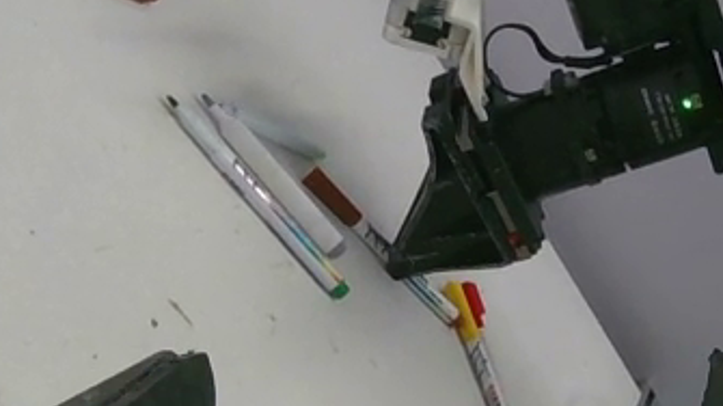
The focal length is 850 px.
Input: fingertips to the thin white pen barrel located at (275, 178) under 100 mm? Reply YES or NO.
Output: NO
